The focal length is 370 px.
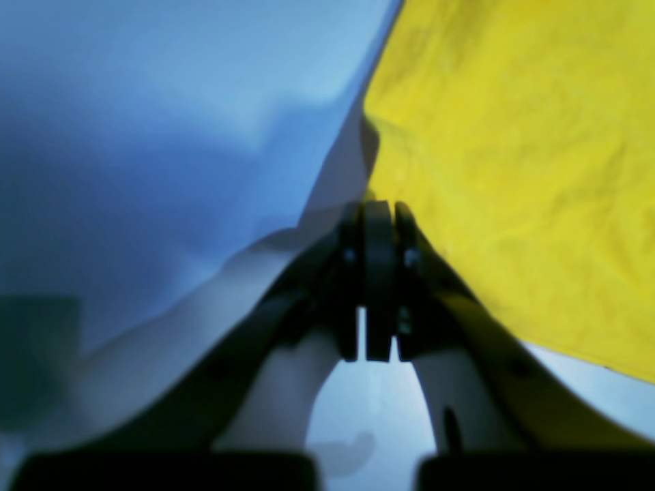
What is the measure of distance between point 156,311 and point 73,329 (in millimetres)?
25

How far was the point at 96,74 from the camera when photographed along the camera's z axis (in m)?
0.130

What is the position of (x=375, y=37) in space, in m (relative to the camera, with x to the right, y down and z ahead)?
(0.019, -0.080, 0.143)

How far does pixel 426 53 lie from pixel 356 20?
0.030 meters

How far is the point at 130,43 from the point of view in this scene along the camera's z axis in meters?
0.131

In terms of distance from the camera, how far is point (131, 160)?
0.131 metres

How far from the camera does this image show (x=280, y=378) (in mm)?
70

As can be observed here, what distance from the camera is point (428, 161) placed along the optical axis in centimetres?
14.3

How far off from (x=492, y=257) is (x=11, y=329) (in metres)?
0.168

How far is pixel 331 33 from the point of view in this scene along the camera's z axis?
5.56 inches

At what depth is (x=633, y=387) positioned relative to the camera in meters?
0.158

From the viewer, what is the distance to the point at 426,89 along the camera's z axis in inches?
5.63

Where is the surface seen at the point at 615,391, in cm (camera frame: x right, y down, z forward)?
(13.4, 6.8, 15.6)

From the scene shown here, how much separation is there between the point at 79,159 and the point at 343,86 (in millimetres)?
92

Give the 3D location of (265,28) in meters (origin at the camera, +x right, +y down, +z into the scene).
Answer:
(-0.022, -0.078, 0.138)

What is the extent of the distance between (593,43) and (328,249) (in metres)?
0.161

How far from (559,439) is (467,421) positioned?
0.068ft

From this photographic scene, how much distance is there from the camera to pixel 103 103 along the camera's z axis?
0.427ft
